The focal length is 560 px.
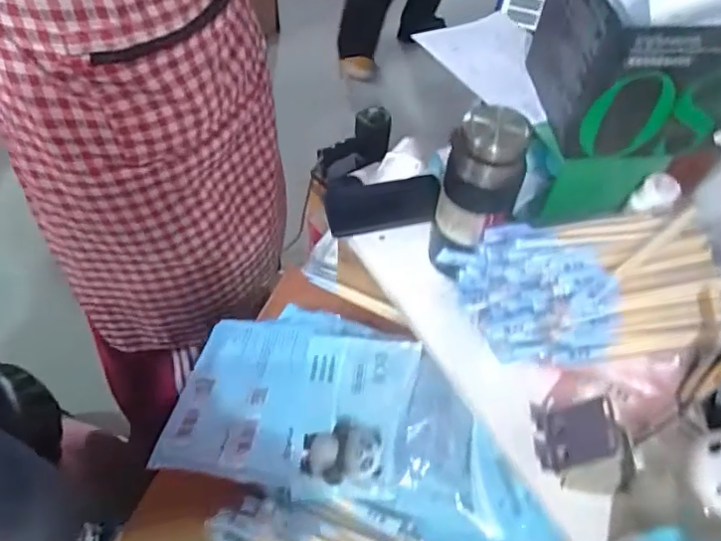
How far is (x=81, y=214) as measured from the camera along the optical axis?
0.676 metres

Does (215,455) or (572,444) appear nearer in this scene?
(572,444)

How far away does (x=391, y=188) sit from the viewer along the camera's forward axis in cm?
75.8

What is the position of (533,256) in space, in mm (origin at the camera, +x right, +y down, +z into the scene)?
(176, -15, 569)

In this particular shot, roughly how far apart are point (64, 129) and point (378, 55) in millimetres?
1562

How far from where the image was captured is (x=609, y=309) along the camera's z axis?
0.560 meters

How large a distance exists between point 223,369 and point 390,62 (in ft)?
4.905

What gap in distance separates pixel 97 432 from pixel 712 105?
1.113 metres

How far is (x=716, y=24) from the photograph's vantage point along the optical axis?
18.29 inches

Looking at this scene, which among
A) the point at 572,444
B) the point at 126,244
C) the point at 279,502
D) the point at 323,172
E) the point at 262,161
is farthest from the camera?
the point at 323,172

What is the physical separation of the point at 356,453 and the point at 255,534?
139mm

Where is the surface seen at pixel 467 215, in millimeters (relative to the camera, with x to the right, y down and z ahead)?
(115, -59, 598)

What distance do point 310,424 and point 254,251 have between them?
335 mm

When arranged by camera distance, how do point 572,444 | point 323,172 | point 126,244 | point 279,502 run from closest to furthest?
point 572,444 < point 279,502 < point 126,244 < point 323,172

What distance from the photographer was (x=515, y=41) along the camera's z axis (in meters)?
0.702

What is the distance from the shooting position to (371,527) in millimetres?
608

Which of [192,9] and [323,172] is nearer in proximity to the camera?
[192,9]

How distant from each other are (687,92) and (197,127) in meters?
0.513

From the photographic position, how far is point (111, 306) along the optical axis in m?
0.838

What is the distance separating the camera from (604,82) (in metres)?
0.508

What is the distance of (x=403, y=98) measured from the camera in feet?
6.068

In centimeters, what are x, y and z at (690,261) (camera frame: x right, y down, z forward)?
(35.1, -1.0, 59.6)

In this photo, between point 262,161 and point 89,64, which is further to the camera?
point 262,161
